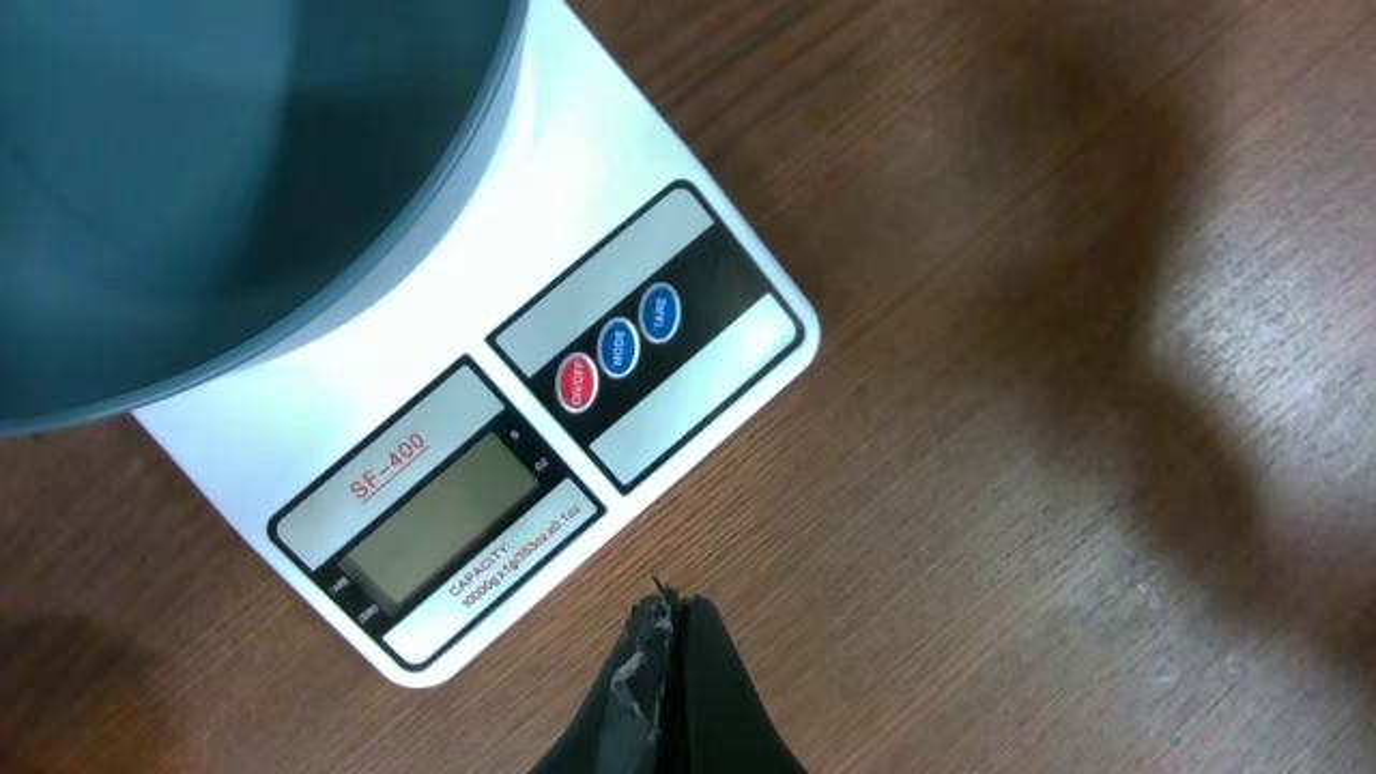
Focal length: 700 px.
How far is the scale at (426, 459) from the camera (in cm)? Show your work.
Physical size ≈ 15.1 cm
Edge pixels: (260, 553), (695, 162)
Apparent size = √((695 − 260)² + (553 − 162)²) = 585 px
Distance = focal length × physical size ÷ apparent size = 700 × 15.1 ÷ 585 = 18.1 cm
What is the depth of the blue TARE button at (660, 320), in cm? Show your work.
Physical size ≈ 1.5 cm
Edge pixels: (660, 284), (660, 342)
Apparent size = 342 − 284 = 58 px
Distance = focal length × physical size ÷ apparent size = 700 × 1.5 ÷ 58 = 18.1 cm
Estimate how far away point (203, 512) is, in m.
0.196
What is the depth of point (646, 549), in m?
0.205
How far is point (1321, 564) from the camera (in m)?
0.222
